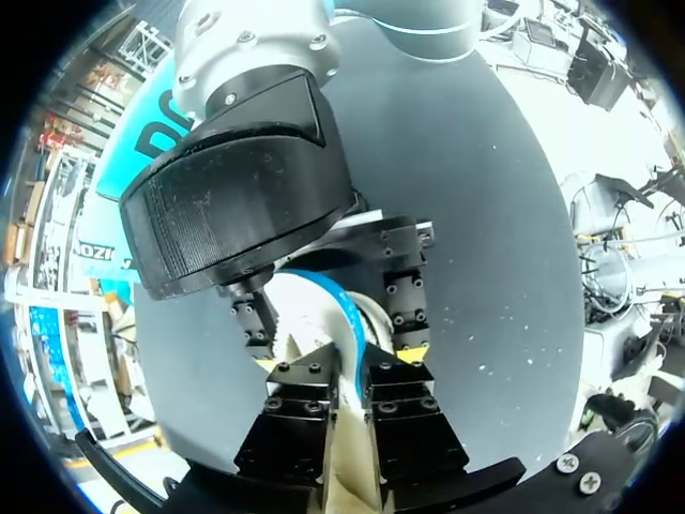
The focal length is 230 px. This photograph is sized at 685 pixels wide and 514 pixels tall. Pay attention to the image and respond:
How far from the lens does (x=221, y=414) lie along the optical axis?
20.0cm

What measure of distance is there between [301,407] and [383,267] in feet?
0.25

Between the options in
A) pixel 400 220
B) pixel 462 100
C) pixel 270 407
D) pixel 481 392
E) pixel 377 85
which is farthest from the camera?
pixel 377 85

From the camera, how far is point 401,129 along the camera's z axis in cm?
17.6

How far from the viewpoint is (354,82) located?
0.20 metres

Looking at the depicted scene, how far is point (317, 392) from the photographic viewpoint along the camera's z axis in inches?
2.94

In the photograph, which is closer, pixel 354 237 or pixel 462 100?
pixel 354 237

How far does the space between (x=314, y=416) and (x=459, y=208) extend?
0.529 ft

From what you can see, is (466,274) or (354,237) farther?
(466,274)

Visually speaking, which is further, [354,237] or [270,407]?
[354,237]

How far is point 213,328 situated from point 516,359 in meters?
0.29

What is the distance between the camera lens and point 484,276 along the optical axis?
143mm

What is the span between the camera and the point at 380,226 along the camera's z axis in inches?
3.68

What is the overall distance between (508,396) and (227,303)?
0.27 meters

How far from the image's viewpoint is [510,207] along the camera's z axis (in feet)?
0.46

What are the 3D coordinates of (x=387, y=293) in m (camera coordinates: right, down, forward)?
(0.020, 0.016, 0.116)

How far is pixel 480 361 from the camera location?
0.14 metres

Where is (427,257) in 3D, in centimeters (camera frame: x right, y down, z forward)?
(5.7, -0.4, 15.7)

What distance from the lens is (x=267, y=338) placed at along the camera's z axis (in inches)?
5.42

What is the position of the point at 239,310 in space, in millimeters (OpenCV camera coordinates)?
(-73, 31, 136)

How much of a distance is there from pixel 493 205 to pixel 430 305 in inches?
3.67

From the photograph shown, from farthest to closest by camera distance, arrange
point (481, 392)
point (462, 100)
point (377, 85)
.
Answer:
point (377, 85) → point (462, 100) → point (481, 392)

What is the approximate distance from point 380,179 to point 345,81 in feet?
0.50
